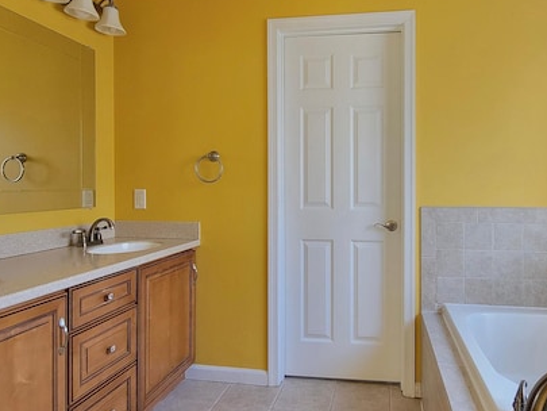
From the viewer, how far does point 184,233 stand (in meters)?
2.65

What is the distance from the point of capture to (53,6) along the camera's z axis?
2.19 meters

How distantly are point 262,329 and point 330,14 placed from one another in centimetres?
184

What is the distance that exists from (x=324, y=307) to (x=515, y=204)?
1.17 m

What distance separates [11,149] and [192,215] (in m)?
1.02

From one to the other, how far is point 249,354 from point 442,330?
110cm

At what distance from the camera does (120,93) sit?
2699 millimetres

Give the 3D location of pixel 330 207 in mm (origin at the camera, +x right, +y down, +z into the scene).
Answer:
(330, 10, 2586)

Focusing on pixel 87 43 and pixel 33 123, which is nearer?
pixel 33 123

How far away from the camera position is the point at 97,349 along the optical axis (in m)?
1.71

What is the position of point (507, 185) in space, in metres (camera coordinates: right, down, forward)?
(1.23, -0.10, 2.36)

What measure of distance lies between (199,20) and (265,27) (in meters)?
0.41

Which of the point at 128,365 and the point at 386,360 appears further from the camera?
the point at 386,360

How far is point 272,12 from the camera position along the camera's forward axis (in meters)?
2.52

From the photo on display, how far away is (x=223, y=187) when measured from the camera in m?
2.60

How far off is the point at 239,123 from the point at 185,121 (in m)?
0.33

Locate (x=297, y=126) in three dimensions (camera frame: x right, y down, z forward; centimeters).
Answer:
(14, -47, 259)

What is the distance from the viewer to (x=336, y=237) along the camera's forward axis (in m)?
2.59

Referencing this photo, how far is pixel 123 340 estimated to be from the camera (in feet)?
6.16

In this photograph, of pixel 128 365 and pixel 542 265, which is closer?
pixel 128 365

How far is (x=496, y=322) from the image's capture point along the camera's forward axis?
7.31ft
